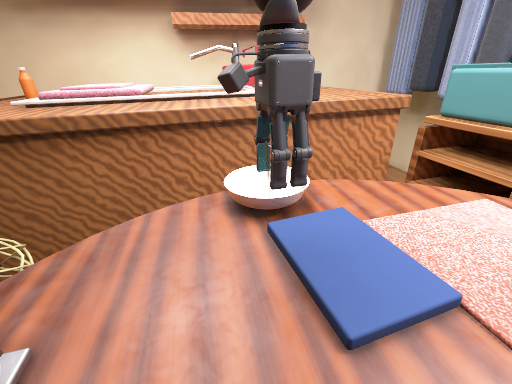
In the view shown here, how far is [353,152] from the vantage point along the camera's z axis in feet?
4.05

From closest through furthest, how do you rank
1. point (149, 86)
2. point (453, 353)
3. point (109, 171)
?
1. point (453, 353)
2. point (109, 171)
3. point (149, 86)

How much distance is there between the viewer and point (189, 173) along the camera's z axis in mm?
1069

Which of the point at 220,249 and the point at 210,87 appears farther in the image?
the point at 210,87

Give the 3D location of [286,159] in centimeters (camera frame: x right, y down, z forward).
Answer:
(3.9, -4.1, 31.7)

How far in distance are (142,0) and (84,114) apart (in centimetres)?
151.0

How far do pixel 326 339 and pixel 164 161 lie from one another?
2.968 ft

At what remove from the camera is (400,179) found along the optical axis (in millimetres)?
2563

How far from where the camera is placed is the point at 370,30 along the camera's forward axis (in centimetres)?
232.7

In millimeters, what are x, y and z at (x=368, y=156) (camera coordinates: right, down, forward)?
(570, -180, 1267)

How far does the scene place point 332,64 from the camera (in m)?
2.37

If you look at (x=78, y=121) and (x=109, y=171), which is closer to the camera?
(x=78, y=121)

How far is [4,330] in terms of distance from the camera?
0.33m

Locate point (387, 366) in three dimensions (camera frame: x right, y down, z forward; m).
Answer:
(0.144, 0.191, 0.274)

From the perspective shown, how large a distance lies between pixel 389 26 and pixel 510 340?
9.392ft

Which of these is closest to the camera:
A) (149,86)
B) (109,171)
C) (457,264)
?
(457,264)

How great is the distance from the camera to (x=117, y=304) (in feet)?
1.18

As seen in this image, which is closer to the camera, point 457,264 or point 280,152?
point 280,152

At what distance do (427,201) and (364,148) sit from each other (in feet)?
2.26

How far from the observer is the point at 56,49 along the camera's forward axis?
5.978ft

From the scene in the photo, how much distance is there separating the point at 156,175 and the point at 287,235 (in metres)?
0.76

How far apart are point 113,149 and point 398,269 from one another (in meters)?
0.99

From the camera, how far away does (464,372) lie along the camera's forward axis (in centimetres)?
26.7
